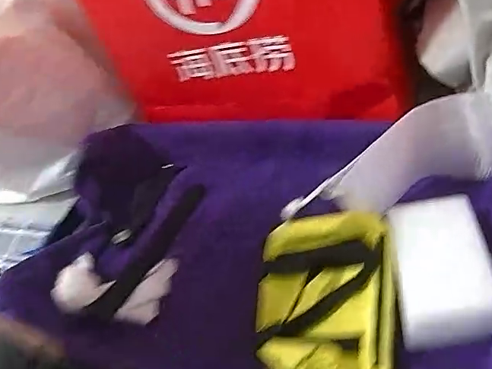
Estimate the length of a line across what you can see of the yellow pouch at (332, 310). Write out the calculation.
Physical span ≈ 7.5 cm
Endpoints: (257, 310), (395, 310)
Span in the image = 395 − 257 = 138 px
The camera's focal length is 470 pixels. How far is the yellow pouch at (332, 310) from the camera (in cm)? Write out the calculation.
Distance = focal length × physical span ÷ span in the image = 470 × 7.5 ÷ 138 = 25.5 cm
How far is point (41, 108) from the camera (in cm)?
34.9
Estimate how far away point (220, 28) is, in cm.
29.7
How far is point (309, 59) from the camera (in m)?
0.30
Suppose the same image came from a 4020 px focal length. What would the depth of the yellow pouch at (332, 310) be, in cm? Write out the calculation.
Distance = focal length × physical span ÷ span in the image = 4020 × 7.5 ÷ 138 = 218.5 cm
